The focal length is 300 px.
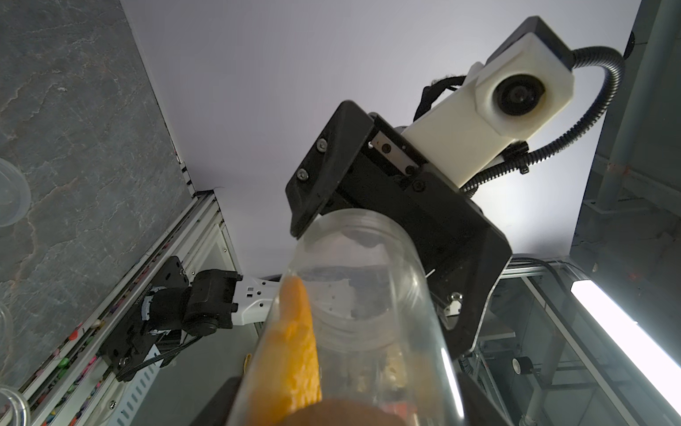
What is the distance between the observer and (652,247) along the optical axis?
6.819ft

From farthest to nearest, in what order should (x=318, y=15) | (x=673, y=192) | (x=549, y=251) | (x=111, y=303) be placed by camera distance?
1. (x=673, y=192)
2. (x=549, y=251)
3. (x=318, y=15)
4. (x=111, y=303)

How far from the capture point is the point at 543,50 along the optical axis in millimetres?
124

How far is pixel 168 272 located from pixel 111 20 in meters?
0.38

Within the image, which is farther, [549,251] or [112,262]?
[549,251]

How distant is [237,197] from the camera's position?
0.73m

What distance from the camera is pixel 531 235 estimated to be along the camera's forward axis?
30.22 inches

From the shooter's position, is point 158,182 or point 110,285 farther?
point 158,182

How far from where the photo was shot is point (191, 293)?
17.58 inches

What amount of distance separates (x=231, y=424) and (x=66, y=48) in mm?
509

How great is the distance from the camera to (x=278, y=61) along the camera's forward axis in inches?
23.37

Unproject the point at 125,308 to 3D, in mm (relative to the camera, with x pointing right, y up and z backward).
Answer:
(-308, -129, -422)

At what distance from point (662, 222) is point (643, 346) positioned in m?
2.16

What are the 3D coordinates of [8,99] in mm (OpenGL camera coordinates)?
(-339, 108, -306)

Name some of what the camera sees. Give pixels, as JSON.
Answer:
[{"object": "jar", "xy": [371, 328]}]

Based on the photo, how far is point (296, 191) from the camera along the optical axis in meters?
0.16

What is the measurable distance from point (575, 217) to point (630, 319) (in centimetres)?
24.4

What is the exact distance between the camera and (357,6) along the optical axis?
0.56 meters
